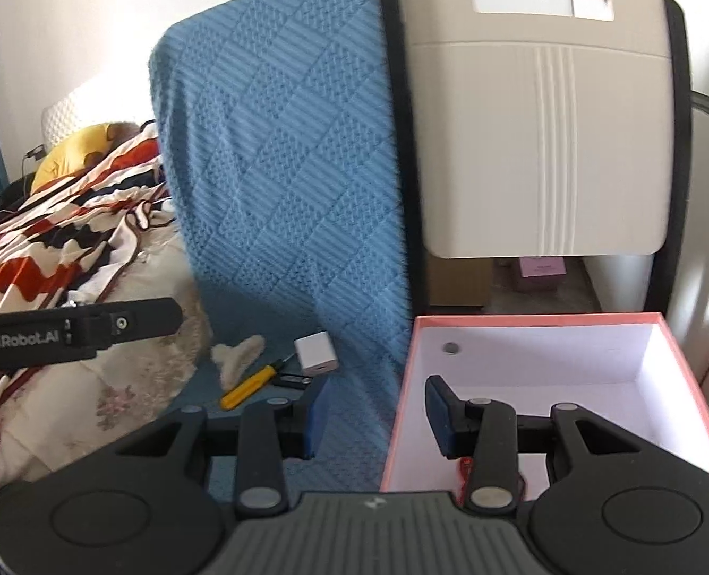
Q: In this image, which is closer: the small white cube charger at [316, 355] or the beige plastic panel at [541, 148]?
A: beige plastic panel
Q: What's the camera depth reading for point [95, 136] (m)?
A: 1.416
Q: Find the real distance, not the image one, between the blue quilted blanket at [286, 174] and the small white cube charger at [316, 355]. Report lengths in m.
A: 0.256
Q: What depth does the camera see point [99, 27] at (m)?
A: 1.278
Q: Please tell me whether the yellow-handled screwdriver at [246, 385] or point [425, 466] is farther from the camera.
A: yellow-handled screwdriver at [246, 385]
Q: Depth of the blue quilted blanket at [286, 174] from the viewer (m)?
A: 0.473
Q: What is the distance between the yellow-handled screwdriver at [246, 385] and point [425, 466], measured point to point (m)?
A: 0.280
